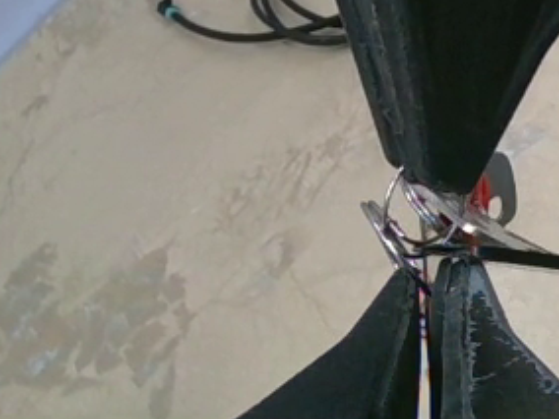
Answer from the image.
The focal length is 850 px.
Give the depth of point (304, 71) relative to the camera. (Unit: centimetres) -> 60.2 cm
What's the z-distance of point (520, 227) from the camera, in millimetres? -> 452 mm
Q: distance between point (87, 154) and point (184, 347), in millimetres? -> 196 mm
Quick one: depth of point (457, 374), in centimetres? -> 9.4 cm
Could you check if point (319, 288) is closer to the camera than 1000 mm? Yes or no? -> Yes
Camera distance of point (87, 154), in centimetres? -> 63.6 cm
